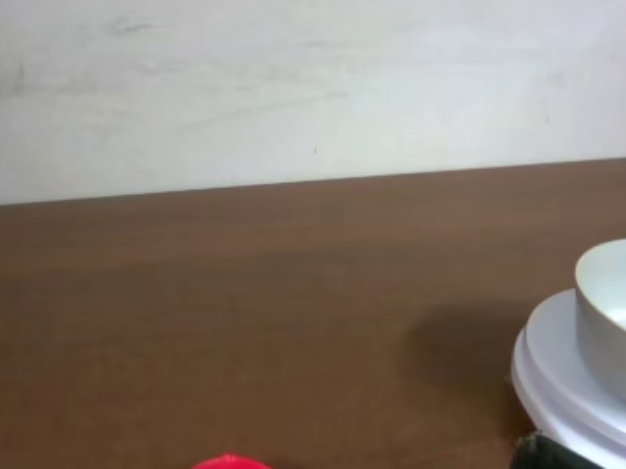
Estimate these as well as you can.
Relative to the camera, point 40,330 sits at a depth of 38.7 centimeters.
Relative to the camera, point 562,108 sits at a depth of 65.6 centimeters.
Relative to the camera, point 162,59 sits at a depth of 54.6 centimeters.
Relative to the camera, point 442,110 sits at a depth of 62.8 centimeters.
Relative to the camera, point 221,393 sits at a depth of 33.8 centimeters.
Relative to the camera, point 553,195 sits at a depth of 60.9 centimeters.
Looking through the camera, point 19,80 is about 52.6 centimeters away.
